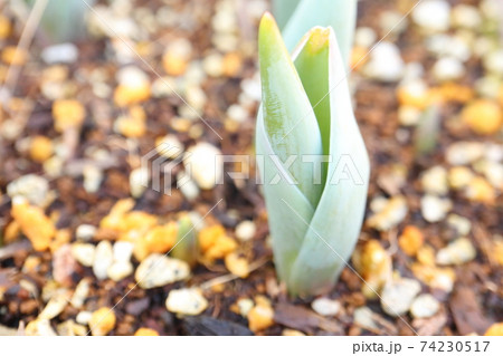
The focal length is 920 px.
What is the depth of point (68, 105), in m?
0.296
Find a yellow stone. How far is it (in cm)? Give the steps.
Position in the image: (372, 267)
Edge pixels: (371, 240), (375, 297)
Apparent span = √((375 − 371)² + (297 − 240)²) = 57 px
True span ≈ 1.6 cm
Distance from the camera = focal length × true span / apparent span = 920 × 1.6 / 57 = 25.8 cm
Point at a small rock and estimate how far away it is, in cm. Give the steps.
Position in the image: (160, 271)
Edge pixels: (134, 275), (189, 268)
Apparent span = √((189 − 134)² + (275 − 268)²) = 55 px
True span ≈ 1.5 cm
Distance from the camera = focal length × true span / apparent span = 920 × 1.5 / 55 = 25.1 cm
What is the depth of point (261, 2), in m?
0.343
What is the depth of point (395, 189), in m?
0.281
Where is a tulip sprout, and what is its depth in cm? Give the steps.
Position in the image: (310, 159)
Edge pixels: (307, 31), (319, 292)
Apparent span = √((319 − 307)² + (292 − 31)²) = 261 px
True span ≈ 6.4 cm
Distance from the camera = focal length × true span / apparent span = 920 × 6.4 / 261 = 22.6 cm
